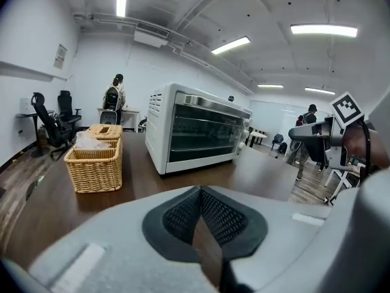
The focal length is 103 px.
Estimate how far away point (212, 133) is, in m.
0.370
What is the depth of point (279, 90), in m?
4.675
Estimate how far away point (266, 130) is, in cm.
512.0
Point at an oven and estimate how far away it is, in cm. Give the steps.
Location: (200, 130)
Endpoints: (181, 170), (205, 91)
Size in the image = √((205 - 181)² + (170 - 91)²) = 83 px
Real size ≈ 25.1 cm
Depth = focal length × real size / size in the image = 103 × 25.1 / 83 = 31.1 cm
